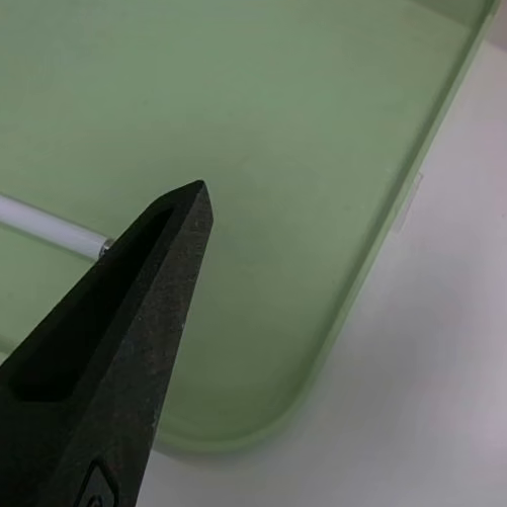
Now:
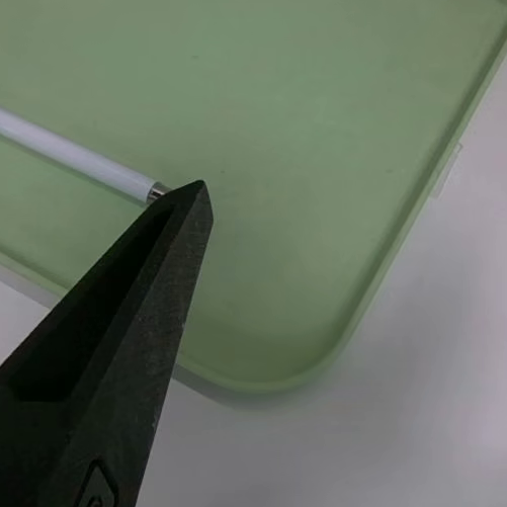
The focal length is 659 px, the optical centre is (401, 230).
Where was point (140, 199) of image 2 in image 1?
[92, 257]
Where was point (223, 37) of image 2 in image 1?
[172, 81]
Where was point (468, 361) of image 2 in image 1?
[435, 401]
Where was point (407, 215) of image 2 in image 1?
[367, 252]
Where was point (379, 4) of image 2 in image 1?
[333, 33]
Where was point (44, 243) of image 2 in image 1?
out of view
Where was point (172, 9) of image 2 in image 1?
[119, 55]
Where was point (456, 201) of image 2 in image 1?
[418, 234]
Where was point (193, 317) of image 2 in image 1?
hidden
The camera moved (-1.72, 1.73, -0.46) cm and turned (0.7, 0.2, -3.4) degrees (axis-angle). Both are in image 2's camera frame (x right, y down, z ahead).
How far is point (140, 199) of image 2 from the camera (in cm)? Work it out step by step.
Match in image 1: (92, 257)
Lens distortion: small
Without the rotation = (92, 257) rotated by (-0.7, -0.2, 3.4) degrees = (88, 247)
Parallax in x = 88 - 140 = -52 px
Pixels from centre = 88 - 401 = -313 px
Depth = (focal length · move right - pixels from centre · move ahead) / parallax = (659 · (-1.72) - (-313) · (-0.46)) / (-52) = (-1133.48 - 143.98) / (-52) = -1277.46 / (-52) = 24.6 cm
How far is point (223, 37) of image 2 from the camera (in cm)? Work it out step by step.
Match in image 1: (172, 81)
Lens distortion: small
Without the rotation = (172, 81) rotated by (-0.7, -0.2, 3.4) degrees = (179, 76)
Parallax in x = 179 - 223 = -44 px
Pixels from centre = 179 - 401 = -222 px
Depth = (focal length · move right - pixels from centre · move ahead) / parallax = (659 · (-1.72) - (-222) · (-0.46)) / (-44) = (-1133.48 - 102.12) / (-44) = -1235.6 / (-44) = 28.1 cm
